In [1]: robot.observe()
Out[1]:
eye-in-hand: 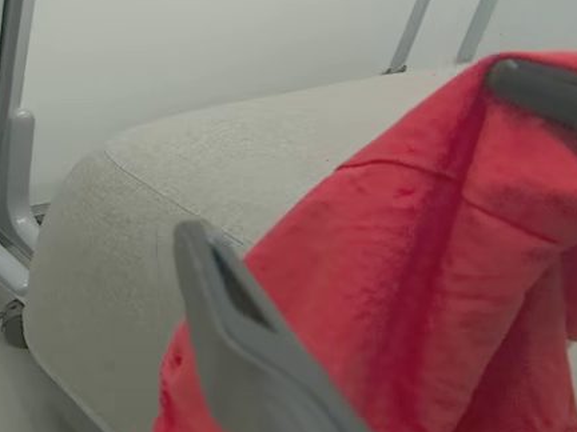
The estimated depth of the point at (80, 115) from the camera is 35.7 inches.
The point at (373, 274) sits 8.3 inches from the camera.
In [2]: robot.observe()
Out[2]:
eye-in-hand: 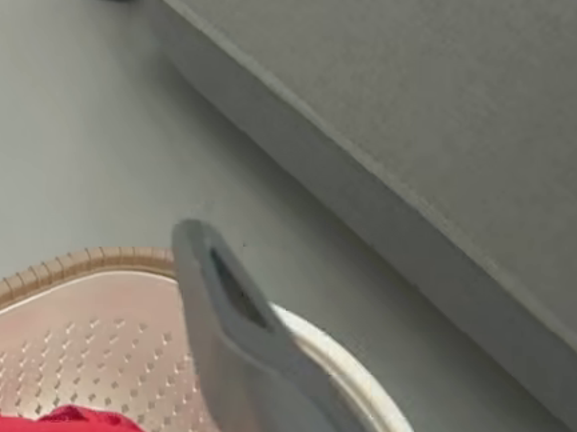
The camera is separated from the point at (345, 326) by 20.4 inches.
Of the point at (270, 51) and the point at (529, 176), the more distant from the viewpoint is the point at (270, 51).
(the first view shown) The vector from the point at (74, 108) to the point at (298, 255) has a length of 29.5 inches.
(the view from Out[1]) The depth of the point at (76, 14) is 31.8 inches.
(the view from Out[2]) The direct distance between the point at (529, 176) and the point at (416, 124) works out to 2.5 inches.
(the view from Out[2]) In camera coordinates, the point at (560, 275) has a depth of 15.7 inches.
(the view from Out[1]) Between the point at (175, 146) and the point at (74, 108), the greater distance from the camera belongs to the point at (74, 108).
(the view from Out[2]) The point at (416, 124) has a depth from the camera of 16.0 inches.
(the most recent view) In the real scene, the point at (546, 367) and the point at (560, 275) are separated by 2.9 inches, point to point.
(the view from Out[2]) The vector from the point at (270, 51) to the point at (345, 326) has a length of 8.3 inches.
